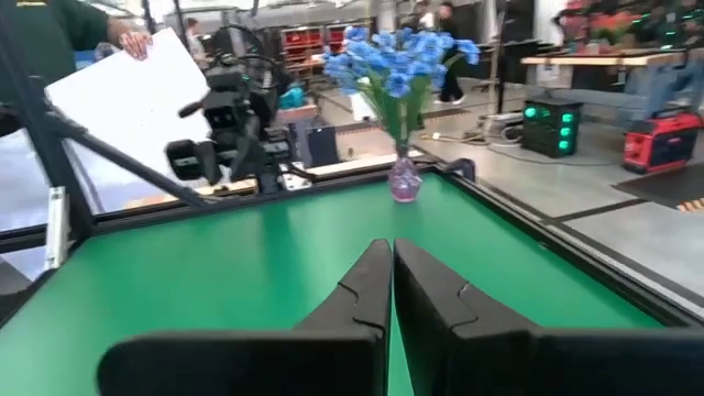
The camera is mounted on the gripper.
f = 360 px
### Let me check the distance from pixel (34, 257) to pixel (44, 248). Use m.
0.029 m.

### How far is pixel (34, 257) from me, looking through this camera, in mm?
628 mm.

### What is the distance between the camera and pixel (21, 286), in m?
0.534 m.

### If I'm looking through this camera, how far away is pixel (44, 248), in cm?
65.3 cm.

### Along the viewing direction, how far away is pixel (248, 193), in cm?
78.3 cm.

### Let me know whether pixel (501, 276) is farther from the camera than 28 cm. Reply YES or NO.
YES.

